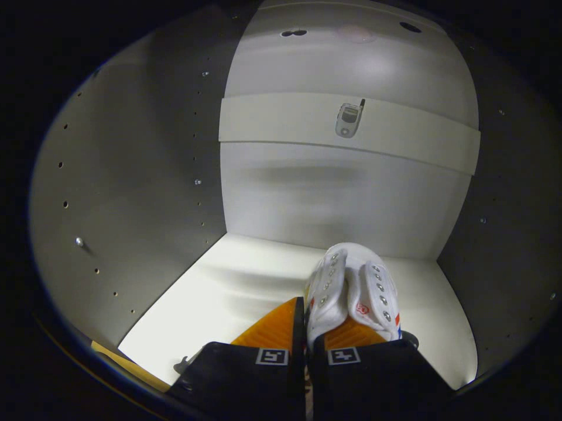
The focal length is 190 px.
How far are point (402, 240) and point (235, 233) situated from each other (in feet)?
0.79

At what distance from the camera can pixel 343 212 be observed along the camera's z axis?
226mm

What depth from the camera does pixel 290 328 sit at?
0.09m

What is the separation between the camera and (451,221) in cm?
18.1

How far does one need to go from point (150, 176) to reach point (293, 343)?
7.51 inches

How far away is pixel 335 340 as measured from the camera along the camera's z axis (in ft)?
0.25

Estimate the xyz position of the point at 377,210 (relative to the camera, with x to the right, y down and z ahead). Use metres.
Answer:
(0.117, -0.001, 0.212)

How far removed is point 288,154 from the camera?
0.705 ft

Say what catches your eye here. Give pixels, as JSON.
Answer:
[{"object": "white shoe cabinet", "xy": [259, 280]}, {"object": "white cross rail", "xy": [282, 126]}, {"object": "flip phone", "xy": [349, 119]}]

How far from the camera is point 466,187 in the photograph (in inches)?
6.19

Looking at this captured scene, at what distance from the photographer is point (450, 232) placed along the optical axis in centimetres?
18.6

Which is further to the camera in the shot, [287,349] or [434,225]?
[434,225]

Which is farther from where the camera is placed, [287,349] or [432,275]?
[432,275]

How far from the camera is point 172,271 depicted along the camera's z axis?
18.9 centimetres

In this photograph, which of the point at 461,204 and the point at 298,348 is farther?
the point at 461,204

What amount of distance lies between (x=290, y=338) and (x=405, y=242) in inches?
8.42

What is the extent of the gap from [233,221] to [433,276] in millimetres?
291

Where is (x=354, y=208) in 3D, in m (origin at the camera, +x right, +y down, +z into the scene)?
(0.088, -0.003, 0.220)
